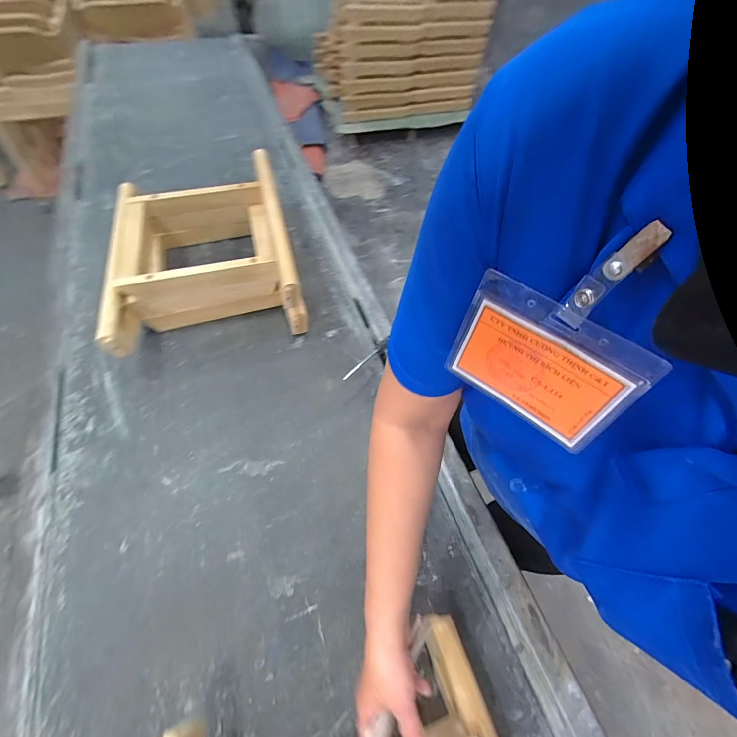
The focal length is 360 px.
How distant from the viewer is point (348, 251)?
94.6 cm

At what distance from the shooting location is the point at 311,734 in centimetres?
46.7

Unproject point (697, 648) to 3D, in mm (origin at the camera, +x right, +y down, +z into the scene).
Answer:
(177, 150, 195)

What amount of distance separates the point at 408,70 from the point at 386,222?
0.826 metres

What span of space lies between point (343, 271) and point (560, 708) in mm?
870

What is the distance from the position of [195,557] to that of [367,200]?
2130 millimetres

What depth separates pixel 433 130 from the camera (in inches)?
93.09

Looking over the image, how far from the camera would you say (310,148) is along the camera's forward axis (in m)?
2.339

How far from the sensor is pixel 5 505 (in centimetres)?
124.4

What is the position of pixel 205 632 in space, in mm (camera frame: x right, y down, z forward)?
(-221, 360, 510)

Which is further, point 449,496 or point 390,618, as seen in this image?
point 449,496

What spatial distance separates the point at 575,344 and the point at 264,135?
1356 millimetres

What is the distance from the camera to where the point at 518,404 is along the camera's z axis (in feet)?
0.792

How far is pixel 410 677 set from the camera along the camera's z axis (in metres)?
0.374

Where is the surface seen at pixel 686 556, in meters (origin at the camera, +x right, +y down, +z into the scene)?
(0.170, 0.100, 0.193)

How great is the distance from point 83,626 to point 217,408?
346 mm

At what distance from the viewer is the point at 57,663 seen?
1.605 feet

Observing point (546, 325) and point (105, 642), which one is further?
point (105, 642)

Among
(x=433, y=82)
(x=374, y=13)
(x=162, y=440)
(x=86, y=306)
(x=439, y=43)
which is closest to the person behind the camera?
(x=162, y=440)

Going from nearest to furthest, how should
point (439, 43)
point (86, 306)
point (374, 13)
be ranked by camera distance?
point (86, 306) < point (374, 13) < point (439, 43)

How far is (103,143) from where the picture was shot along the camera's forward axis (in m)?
1.122

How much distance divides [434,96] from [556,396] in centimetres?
259.2

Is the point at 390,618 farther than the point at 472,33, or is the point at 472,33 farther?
the point at 472,33
